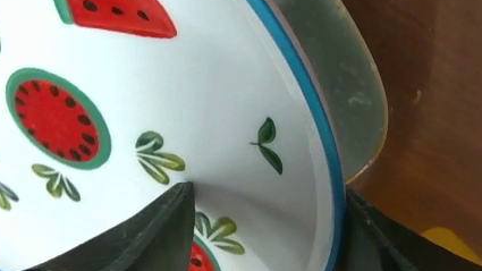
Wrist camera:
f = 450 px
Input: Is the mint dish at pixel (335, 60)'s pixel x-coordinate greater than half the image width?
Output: Yes
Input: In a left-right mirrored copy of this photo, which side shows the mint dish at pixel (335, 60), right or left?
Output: Left
